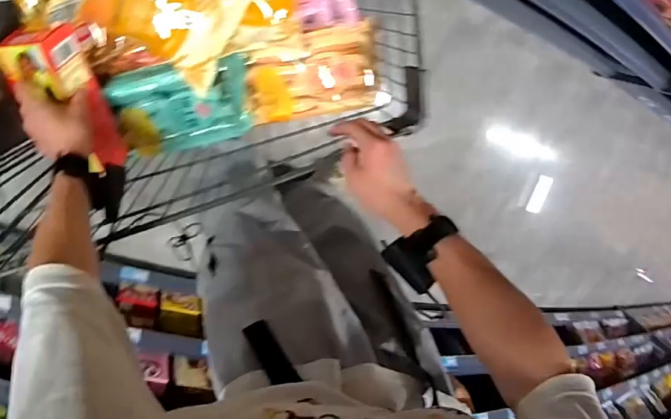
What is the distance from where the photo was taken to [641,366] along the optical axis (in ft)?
5.695

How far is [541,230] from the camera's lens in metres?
2.127

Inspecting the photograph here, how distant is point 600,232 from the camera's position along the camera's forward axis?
2.380 metres

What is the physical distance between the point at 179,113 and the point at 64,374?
45.1cm

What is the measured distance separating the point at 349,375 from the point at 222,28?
0.450 m

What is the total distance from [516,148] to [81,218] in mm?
1714

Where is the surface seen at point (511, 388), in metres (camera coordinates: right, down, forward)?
(0.165, 0.170, 0.379)

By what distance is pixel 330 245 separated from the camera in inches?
35.80

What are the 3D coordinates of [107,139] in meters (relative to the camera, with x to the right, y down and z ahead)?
(-0.333, -0.096, 0.608)

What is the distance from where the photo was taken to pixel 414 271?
0.498 metres

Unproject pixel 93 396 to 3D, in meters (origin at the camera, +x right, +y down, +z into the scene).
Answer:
(-0.160, 0.141, 0.272)

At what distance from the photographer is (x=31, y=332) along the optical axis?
0.288 metres

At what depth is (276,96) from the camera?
2.202 feet

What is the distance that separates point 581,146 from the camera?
1965mm

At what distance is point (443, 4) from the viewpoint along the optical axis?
121.0 cm
